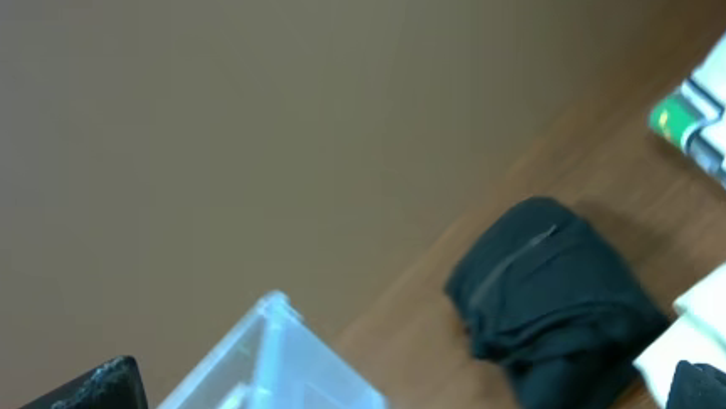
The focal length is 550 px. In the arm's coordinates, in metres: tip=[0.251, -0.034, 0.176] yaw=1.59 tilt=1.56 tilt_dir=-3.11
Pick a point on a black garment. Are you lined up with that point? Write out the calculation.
Black garment: pixel (562, 315)
Where the gripper would land if it went straight down: below the image
Error right in the image ≈ -0.033 m
Error up in the image ≈ 0.166 m
Image right, in the arm's axes = (cos(yaw), sin(yaw)) = (cos(1.59), sin(1.59)) = (-0.019, 1.000)
Image up, in the arm's axes = (-sin(yaw), cos(yaw)) = (-1.000, -0.019)
Move = error right × image right + error up × image up = -0.033 × (-0.019, 1.000) + 0.166 × (-1.000, -0.019) = (-0.165, -0.036) m
Goal = tip + move = (0.251, -0.034) + (-0.165, -0.036) = (0.086, -0.070) m
Distance to move = √((-0.165)² + (-0.036)²) = 0.169 m
Lined up (within 0.02 m)? 0.169 ≥ 0.02, so no
